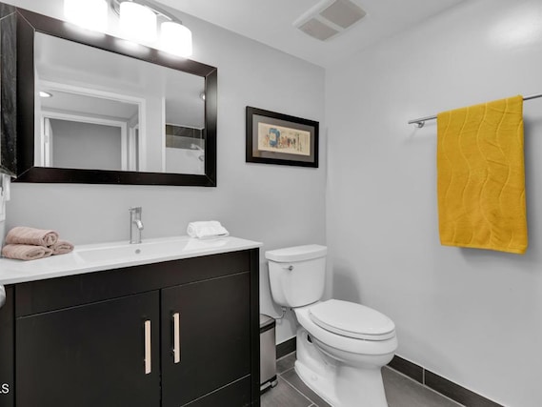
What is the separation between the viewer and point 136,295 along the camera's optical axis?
1.11 metres

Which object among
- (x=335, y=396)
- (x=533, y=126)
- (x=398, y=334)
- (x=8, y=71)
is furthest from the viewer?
(x=398, y=334)

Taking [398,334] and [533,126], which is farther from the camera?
[398,334]

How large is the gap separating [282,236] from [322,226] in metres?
0.43

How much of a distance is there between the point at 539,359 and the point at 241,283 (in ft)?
4.72

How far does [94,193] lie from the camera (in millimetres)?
1421

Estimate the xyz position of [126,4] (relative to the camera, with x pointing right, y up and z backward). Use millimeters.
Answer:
(-693, 955, -1406)

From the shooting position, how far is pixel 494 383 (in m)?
1.49

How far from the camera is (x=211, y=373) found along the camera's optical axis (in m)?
1.31

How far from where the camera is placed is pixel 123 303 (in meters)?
1.08

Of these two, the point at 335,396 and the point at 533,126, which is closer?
the point at 533,126

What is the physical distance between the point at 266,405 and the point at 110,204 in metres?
1.36

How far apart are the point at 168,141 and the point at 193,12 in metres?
0.75

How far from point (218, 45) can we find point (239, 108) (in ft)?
1.26

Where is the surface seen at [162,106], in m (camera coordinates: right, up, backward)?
(-0.60, 0.54, -1.62)

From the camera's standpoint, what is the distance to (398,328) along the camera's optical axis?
6.31ft

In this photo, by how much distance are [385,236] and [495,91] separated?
1010mm

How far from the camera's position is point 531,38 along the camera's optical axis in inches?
53.8

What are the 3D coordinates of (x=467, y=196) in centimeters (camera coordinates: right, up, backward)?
(101, 3, -149)

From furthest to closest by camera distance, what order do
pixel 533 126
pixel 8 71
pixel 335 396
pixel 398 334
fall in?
pixel 398 334, pixel 335 396, pixel 533 126, pixel 8 71

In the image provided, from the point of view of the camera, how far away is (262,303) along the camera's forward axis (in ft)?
6.48

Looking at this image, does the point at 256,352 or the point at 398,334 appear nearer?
the point at 256,352

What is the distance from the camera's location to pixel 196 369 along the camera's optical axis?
1261 millimetres
